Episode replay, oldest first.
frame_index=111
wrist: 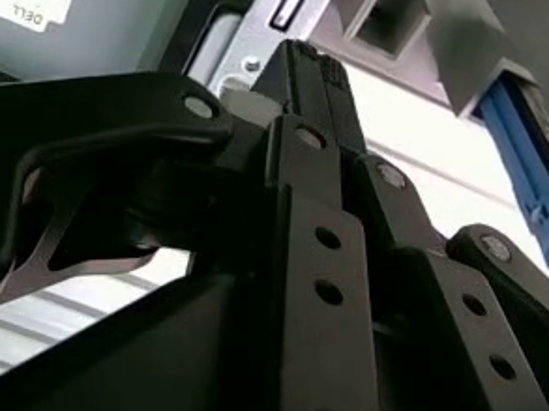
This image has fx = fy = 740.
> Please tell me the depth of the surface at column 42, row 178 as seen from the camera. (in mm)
92 mm
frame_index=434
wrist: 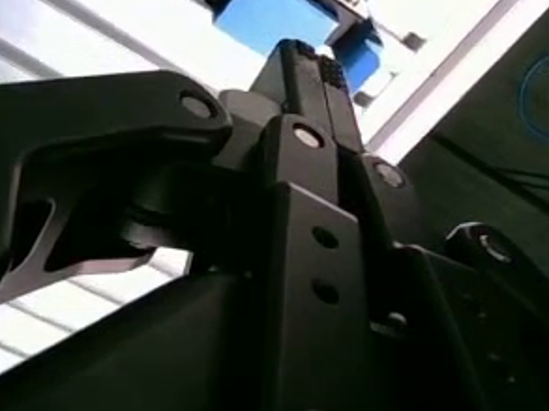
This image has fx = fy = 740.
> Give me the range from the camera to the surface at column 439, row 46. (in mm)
363 mm
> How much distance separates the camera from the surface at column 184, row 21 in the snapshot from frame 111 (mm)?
191 mm
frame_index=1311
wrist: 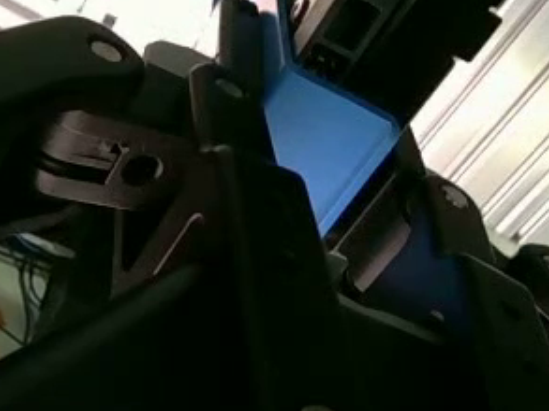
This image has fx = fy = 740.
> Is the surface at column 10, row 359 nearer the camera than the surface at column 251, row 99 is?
Yep
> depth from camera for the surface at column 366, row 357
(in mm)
89 mm
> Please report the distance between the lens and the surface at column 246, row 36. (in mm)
145 mm
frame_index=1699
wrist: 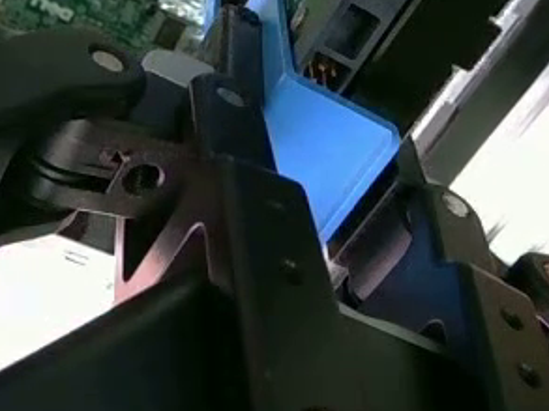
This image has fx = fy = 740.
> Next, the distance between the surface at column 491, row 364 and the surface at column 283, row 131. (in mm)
56 mm
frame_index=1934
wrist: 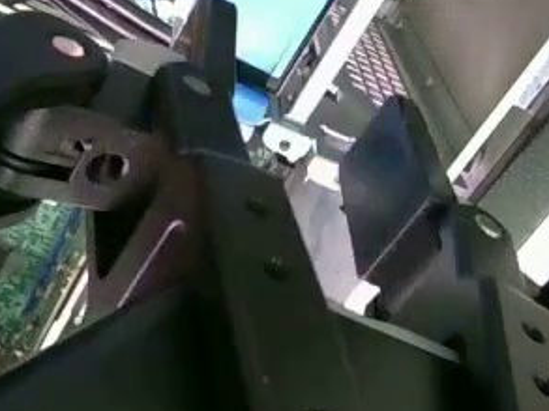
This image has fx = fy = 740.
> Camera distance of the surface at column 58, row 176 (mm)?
104 mm
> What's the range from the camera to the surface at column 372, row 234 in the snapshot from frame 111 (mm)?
114 mm
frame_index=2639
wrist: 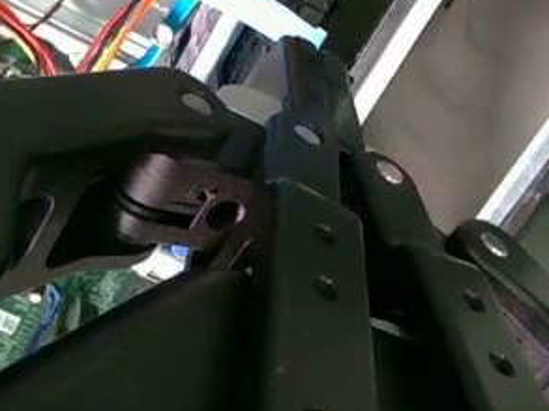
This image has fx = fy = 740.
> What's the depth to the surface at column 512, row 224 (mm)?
188 mm
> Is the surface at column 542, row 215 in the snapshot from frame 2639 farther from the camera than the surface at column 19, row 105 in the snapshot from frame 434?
Yep
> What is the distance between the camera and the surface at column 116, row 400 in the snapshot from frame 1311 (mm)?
69 mm
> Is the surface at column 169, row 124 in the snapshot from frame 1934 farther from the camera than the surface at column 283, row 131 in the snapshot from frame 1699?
Nope
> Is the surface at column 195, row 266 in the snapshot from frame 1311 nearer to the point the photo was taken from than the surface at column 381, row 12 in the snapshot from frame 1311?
Yep
